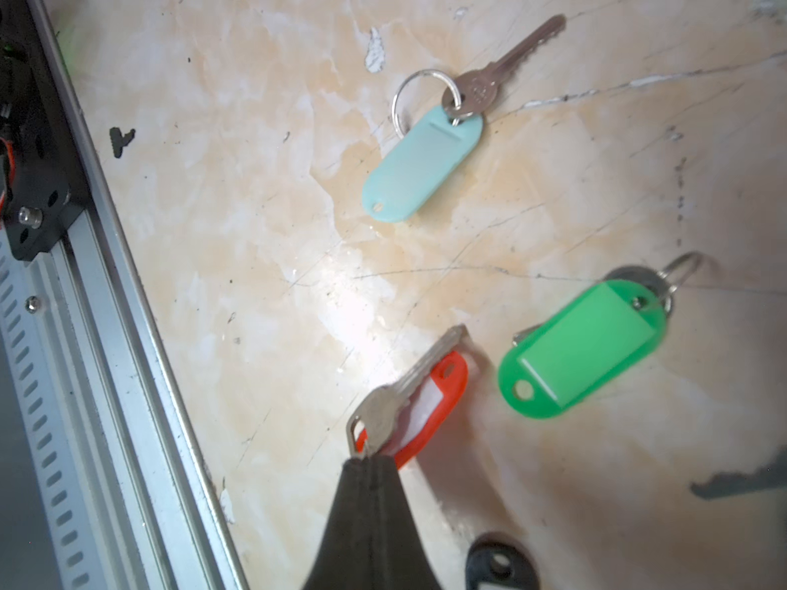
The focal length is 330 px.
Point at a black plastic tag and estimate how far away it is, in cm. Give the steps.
Pixel: (500, 568)
Edge pixels: (465, 567), (533, 567)
Span in the image = 533 − 465 = 68 px
True span ≈ 2.0 cm
Depth = focal length × true span ÷ span in the image = 330 × 2.0 ÷ 68 = 9.7 cm
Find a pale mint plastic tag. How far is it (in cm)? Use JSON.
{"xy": [422, 165], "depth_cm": 11.4}
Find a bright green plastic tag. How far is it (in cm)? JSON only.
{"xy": [579, 352], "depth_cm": 9.7}
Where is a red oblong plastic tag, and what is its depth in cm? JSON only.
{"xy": [430, 401], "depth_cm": 10.7}
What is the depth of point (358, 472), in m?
0.089
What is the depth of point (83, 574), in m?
0.183
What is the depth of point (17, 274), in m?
0.220
